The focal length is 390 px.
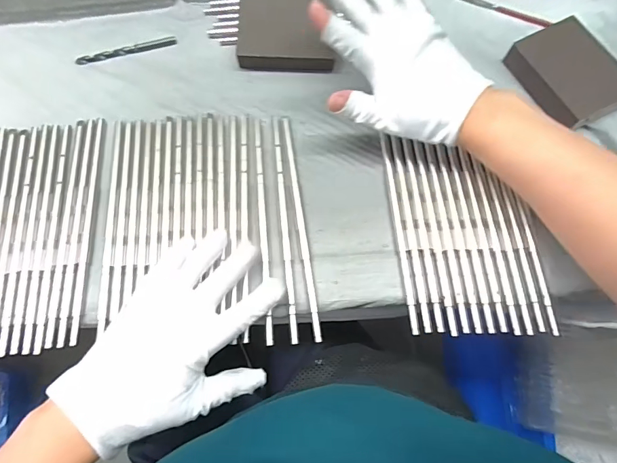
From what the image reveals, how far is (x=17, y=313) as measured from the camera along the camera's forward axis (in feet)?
1.020

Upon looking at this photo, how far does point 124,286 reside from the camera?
1.052 ft

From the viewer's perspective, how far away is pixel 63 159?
0.354 meters

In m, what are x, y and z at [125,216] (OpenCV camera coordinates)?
(-0.166, -0.013, 0.338)

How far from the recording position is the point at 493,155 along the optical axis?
0.980 ft

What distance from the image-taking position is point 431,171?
14.07 inches

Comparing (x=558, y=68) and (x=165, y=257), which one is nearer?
(x=165, y=257)

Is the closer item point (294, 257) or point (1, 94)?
point (294, 257)

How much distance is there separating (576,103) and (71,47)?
494mm

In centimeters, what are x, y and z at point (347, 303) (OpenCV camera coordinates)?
(3.3, 6.1, 33.0)

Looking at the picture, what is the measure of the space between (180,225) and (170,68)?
6.91 inches

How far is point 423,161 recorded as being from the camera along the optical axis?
1.183ft

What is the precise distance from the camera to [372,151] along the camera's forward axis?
1.205 feet

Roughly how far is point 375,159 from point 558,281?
0.185 metres

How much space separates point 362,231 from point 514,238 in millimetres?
127

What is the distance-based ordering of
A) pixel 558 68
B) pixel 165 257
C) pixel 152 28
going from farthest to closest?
pixel 152 28 > pixel 558 68 > pixel 165 257

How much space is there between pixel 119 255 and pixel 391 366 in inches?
11.42

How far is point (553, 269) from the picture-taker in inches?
13.15

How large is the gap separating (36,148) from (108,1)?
0.178 m

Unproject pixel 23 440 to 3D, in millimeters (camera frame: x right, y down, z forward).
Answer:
(-176, 129, 227)

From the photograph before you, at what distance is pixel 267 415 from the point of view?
0.228 meters

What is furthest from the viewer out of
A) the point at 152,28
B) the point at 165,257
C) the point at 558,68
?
the point at 152,28

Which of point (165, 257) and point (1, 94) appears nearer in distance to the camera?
point (165, 257)
